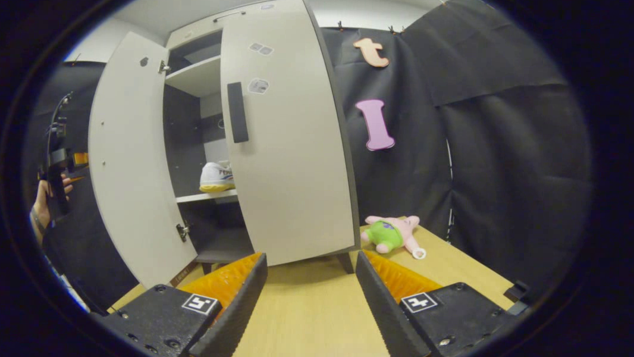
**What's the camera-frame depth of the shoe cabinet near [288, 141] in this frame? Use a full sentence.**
The shoe cabinet near [288, 141] has a depth from the camera of 40.5 cm.

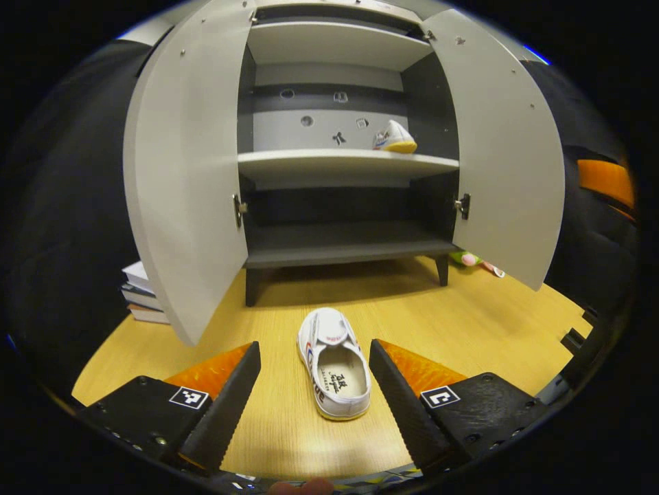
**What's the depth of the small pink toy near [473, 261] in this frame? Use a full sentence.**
The small pink toy near [473, 261] has a depth from the camera of 47.8 cm.

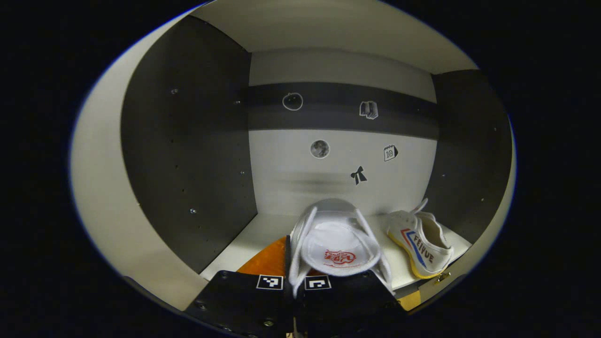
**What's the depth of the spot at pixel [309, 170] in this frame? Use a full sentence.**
The spot at pixel [309, 170] has a depth from the camera of 31.6 cm.

